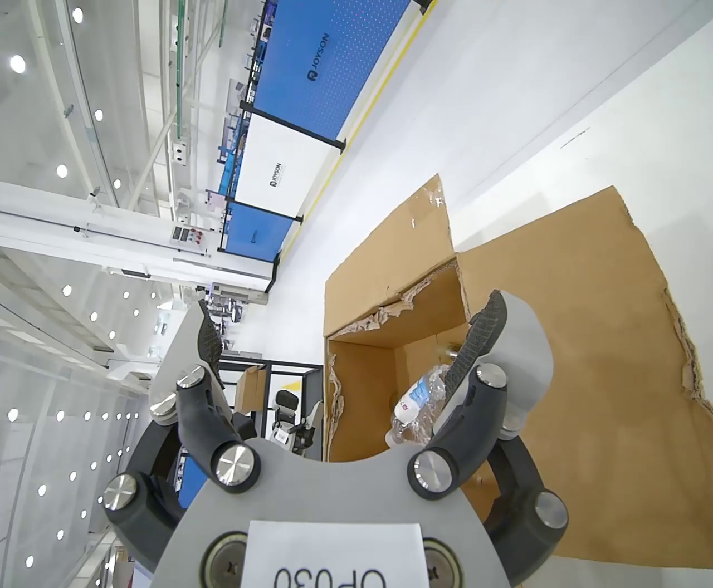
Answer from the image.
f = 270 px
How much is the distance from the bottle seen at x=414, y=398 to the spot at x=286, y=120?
About 314.9 cm

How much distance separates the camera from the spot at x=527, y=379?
About 7.4 cm

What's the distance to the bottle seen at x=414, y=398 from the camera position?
About 40.6 cm

